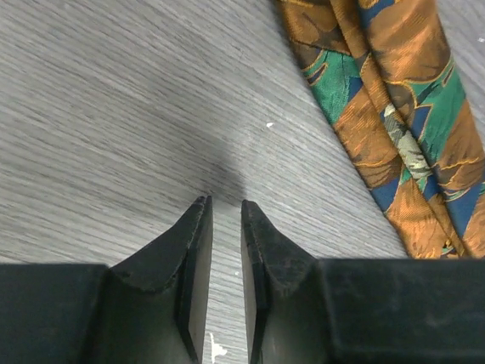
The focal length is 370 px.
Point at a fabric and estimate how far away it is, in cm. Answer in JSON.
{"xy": [354, 0], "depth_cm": 12.0}
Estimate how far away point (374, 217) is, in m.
0.18
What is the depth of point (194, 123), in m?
0.14
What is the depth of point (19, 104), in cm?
11.9
